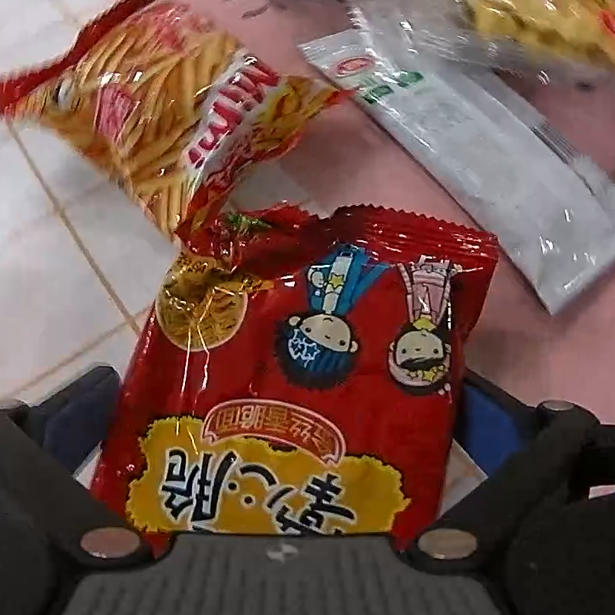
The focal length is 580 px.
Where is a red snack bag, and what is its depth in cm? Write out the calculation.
Position in the image: (293, 380)
Edge pixels: (138, 343), (453, 419)
Size in pixels = √((453 − 138)² + (419 − 343)²) = 324 px
Physical size ≈ 6.9 cm
Depth = focal length × physical size / size in pixels = 580 × 6.9 / 324 = 12.4 cm
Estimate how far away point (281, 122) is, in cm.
16.5
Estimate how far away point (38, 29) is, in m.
0.230
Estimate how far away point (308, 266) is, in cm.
12.9
